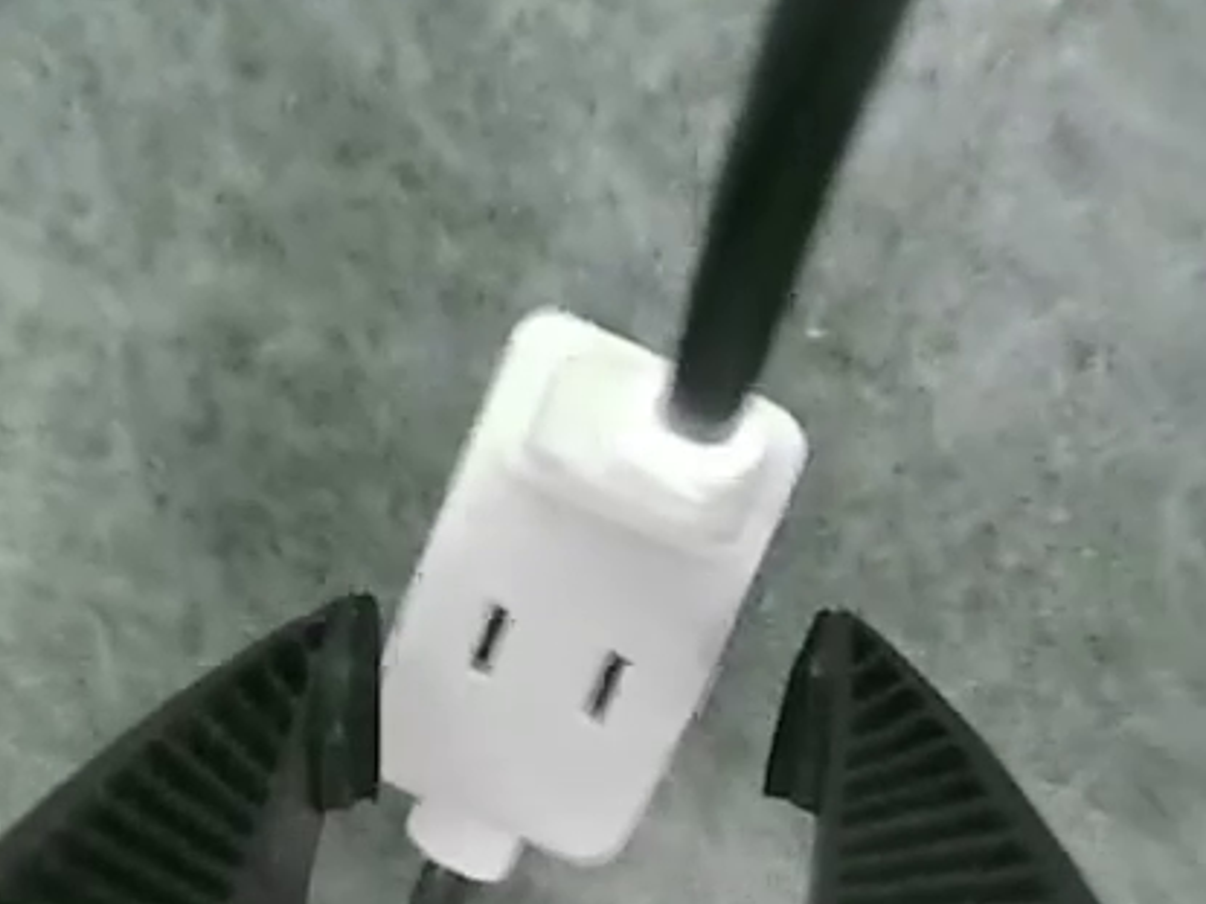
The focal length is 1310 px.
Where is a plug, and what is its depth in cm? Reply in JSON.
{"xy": [585, 576], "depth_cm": 12.0}
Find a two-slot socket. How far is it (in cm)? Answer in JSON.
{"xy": [603, 693], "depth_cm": 12.2}
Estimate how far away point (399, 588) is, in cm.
14.5
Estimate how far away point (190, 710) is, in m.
0.108
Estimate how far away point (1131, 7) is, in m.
0.132
